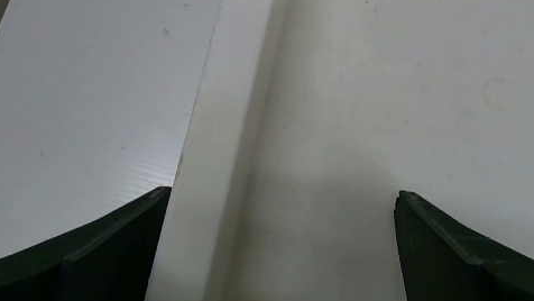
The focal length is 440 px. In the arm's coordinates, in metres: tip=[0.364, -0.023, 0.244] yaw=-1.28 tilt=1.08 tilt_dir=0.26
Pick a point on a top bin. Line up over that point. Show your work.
Top bin: at (458, 102)
Where the gripper would land: (282, 200)
Error right in the image ~ 0.062 m
Error up in the image ~ 0.035 m
Image right, in the arm's axes = (cos(yaw), sin(yaw)) = (cos(-1.28), sin(-1.28)) = (0.287, -0.958)
Image up, in the arm's axes = (-sin(yaw), cos(yaw)) = (0.958, 0.287)
Move = error right * image right + error up * image up = 0.062 * (0.287, -0.958) + 0.035 * (0.958, 0.287) = (0.051, -0.049) m
Goal = tip + move = (0.364, -0.023) + (0.051, -0.049) = (0.415, -0.072) m
Distance to move = sqrt(0.051**2 + (-0.049)**2) = 0.071 m
Already lined up (within 0.02 m)? 0.071 >= 0.02, so no
